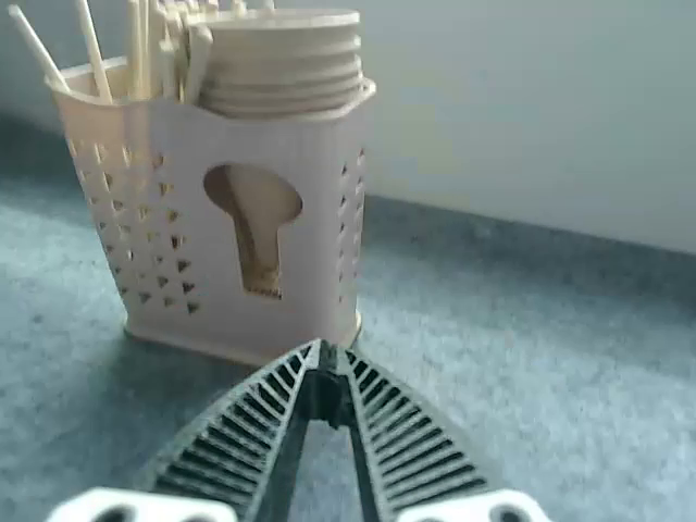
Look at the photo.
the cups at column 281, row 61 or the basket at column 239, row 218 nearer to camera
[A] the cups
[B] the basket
A
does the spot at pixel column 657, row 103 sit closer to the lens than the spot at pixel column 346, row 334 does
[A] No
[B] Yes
A
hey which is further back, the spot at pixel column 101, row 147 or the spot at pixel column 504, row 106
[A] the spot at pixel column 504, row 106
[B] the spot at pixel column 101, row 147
A
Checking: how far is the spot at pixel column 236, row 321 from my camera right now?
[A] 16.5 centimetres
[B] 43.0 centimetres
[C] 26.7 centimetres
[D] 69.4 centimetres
C
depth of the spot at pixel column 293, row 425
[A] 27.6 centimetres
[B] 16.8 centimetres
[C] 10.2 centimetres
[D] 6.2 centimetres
C
